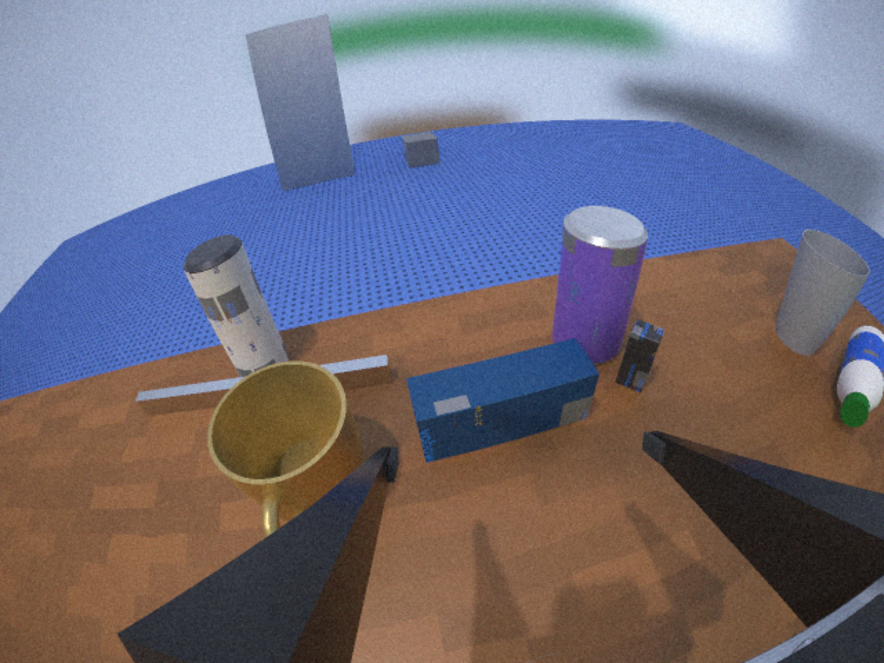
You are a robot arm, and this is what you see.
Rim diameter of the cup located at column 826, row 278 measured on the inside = 8 centimetres
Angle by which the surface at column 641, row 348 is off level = 90 deg
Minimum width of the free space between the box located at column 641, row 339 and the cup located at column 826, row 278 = 18 centimetres
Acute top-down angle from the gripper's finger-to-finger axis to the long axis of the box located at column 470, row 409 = 12 deg
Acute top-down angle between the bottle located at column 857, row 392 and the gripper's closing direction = 34 deg
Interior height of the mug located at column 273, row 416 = 7 centimetres
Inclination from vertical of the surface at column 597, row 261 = 0 deg
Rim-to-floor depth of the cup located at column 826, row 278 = 11 centimetres
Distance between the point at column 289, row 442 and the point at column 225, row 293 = 12 centimetres
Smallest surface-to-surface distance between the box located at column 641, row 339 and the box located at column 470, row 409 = 4 centimetres
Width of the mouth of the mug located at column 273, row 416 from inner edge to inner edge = 8 centimetres
